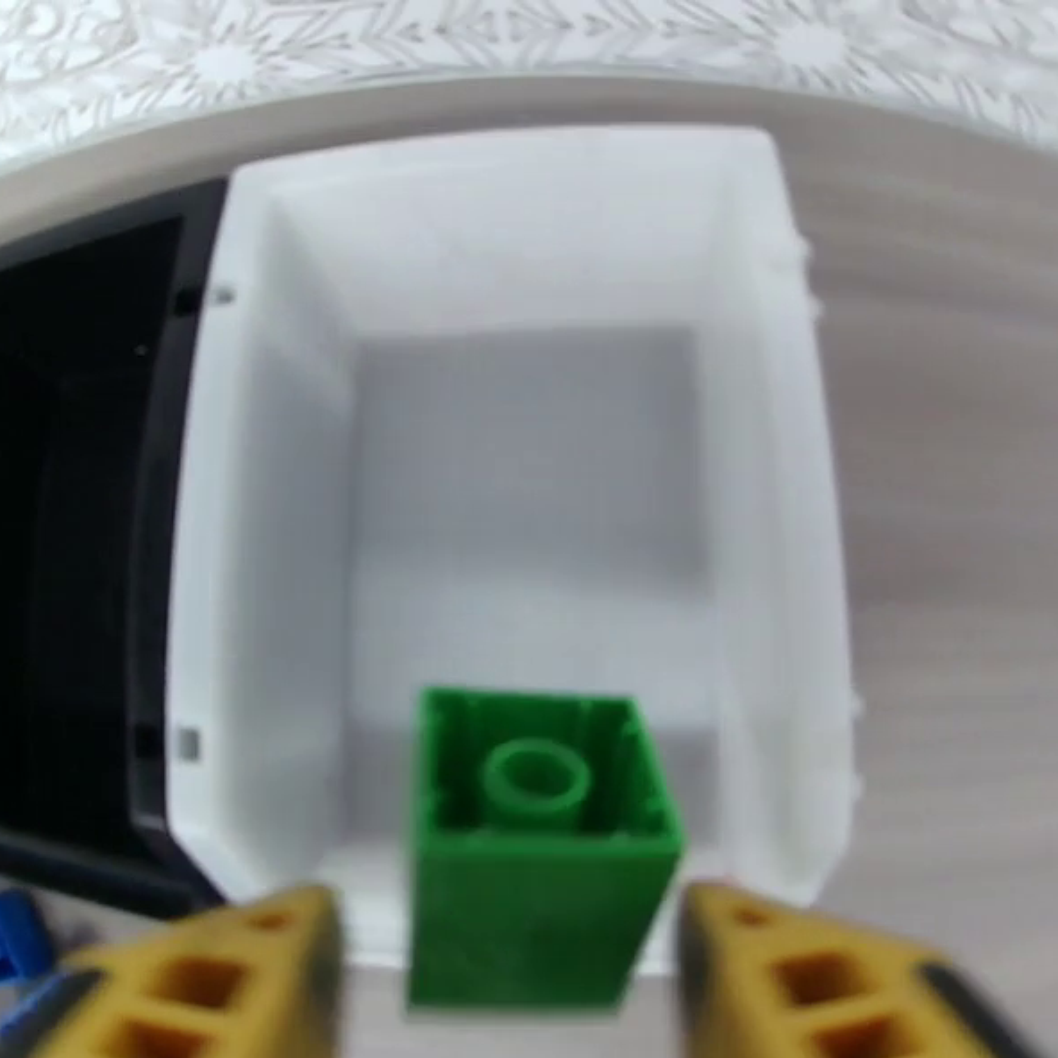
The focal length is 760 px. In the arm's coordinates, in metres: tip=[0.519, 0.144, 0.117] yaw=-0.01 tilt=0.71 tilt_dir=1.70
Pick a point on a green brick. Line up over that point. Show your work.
Green brick: at (545, 817)
Spot straight below the gripper: (536, 919)
Gap right in the picture ≈ 0.002 m
Gap up in the picture ≈ 0.015 m
Picture right, in the arm's axes = (cos(yaw), sin(yaw)) = (cos(-0.01), sin(-0.01)) = (1.000, -0.010)
Picture up, in the arm's axes = (-sin(yaw), cos(yaw)) = (0.010, 1.000)
Move = gap right · picture right + gap up · picture up = 0.002 · (1.000, -0.010) + 0.015 · (0.010, 1.000) = (0.002, 0.015) m
Goal = tip + move = (0.519, 0.144) + (0.002, 0.015) = (0.521, 0.159) m
Distance to move = √(0.002² + 0.015²) = 0.015 m
Already lined up (within 0.02 m)? 0.015 < 0.02, so yes
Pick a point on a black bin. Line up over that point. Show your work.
Black bin: at (15, 563)
Spot straight below the gripper: (536, 919)
Gap right in the picture ≈ -0.180 m
Gap up in the picture ≈ 0.069 m
Picture right, in the arm's axes = (cos(yaw), sin(yaw)) = (cos(-0.01), sin(-0.01)) = (1.000, -0.010)
Picture up, in the arm's axes = (-sin(yaw), cos(yaw)) = (0.010, 1.000)
Move = gap right · picture right + gap up · picture up = -0.180 · (1.000, -0.010) + 0.069 · (0.010, 1.000) = (-0.179, 0.071) m
Goal = tip + move = (0.519, 0.144) + (-0.179, 0.071) = (0.340, 0.215) m
Distance to move = √((-0.179)² + 0.071²) = 0.193 m
Already lined up (within 0.02 m)? 0.193 ≥ 0.02, so no
